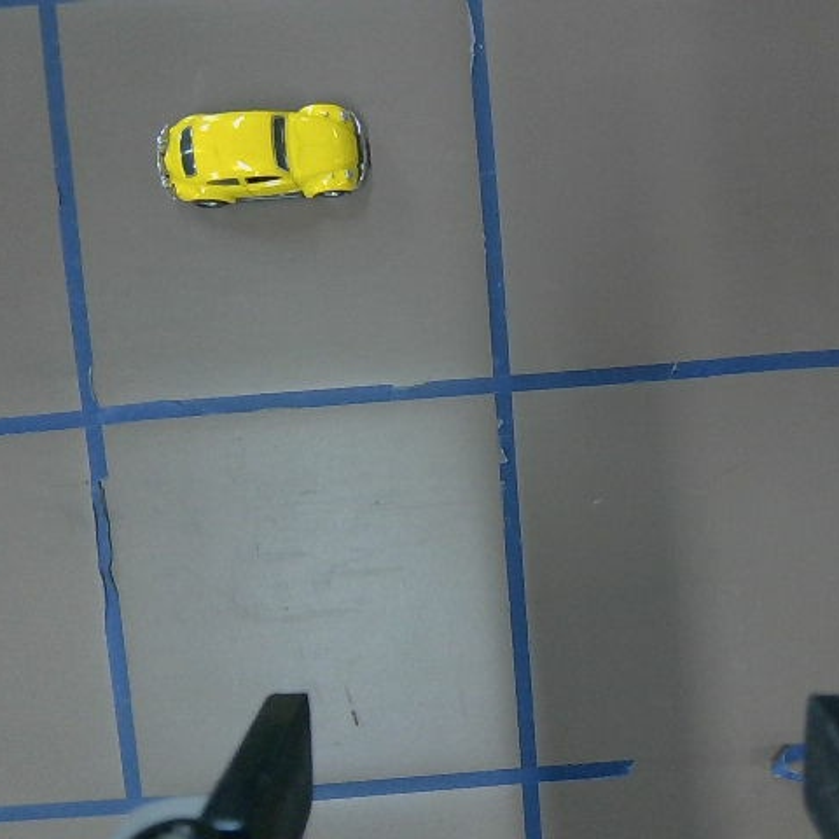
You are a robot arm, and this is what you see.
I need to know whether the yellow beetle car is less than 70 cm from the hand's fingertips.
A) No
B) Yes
B) Yes
